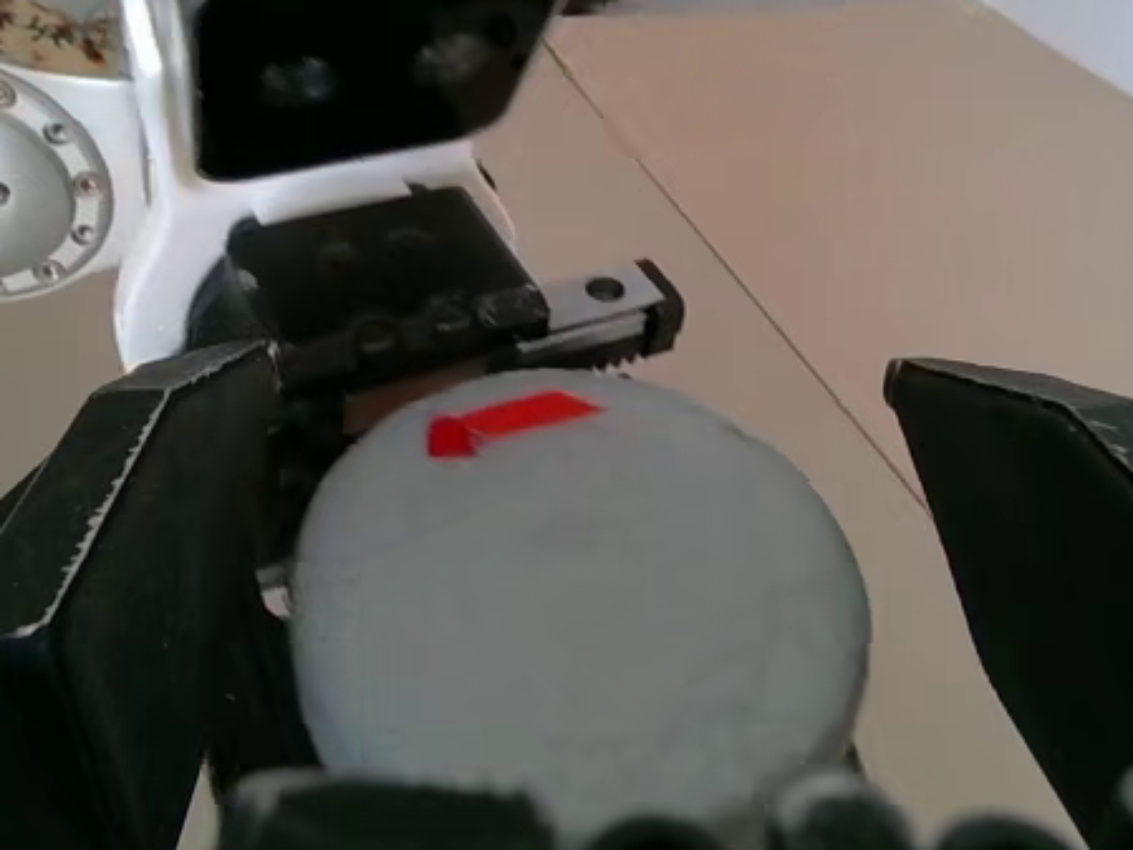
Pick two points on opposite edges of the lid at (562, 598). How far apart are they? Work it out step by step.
Real size ≈ 5.0 cm
Opposite edges: (303, 522), (865, 687)
Size in pixels = sqrt((865 - 303)^2 + (687 - 522)^2) = 586 px
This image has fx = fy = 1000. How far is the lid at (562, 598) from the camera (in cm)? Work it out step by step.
Depth = focal length * real size / size in pixels = 1000 * 5.0 / 586 = 8.5 cm
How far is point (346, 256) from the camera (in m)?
0.136
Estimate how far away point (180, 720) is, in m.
0.070
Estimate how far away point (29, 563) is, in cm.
6.1
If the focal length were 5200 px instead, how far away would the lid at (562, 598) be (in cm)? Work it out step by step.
Depth = focal length * real size / size in pixels = 5200 * 5.0 / 586 = 44.4 cm
